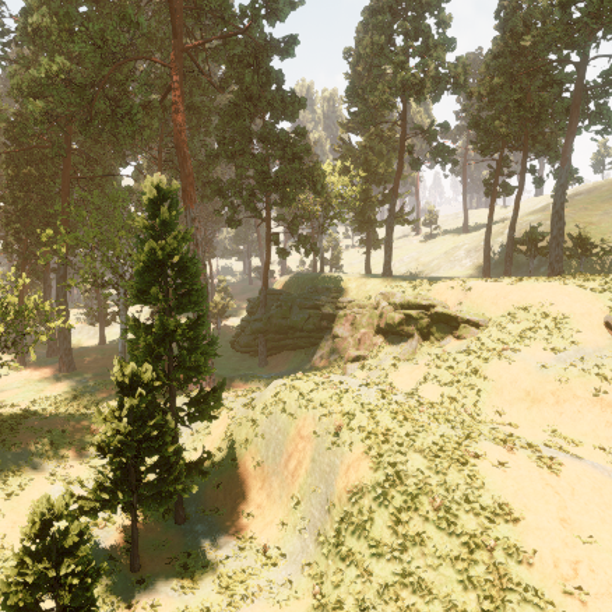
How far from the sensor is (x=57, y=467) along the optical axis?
2445 cm

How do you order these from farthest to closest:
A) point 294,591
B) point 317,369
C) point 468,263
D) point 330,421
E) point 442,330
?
1. point 468,263
2. point 317,369
3. point 442,330
4. point 330,421
5. point 294,591

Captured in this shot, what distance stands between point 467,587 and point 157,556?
1236 centimetres

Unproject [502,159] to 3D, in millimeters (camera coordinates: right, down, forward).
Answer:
(17656, -13486, 42539)

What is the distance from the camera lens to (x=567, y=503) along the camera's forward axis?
1694cm

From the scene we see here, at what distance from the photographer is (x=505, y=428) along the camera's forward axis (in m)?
23.3

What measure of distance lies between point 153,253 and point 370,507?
532 inches

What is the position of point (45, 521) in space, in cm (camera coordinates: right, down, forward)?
(-759, 625, 1259)

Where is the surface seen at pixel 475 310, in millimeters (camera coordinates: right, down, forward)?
(10848, 191, 30823)

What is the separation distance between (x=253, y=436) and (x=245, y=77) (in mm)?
28453

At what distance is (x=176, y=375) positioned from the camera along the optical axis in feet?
62.4

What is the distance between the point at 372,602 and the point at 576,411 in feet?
46.2

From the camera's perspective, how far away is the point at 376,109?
52.7 m

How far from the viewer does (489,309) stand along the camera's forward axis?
99.7 ft

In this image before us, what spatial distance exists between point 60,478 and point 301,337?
22.2 m

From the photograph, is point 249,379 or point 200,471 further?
point 249,379

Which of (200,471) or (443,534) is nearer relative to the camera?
(443,534)

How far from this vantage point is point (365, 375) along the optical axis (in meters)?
32.1

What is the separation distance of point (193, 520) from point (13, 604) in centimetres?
1068

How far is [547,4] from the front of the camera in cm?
2788

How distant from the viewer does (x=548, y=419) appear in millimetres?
23909

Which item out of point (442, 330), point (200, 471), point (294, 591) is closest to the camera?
point (294, 591)

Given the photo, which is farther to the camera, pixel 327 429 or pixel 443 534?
pixel 327 429
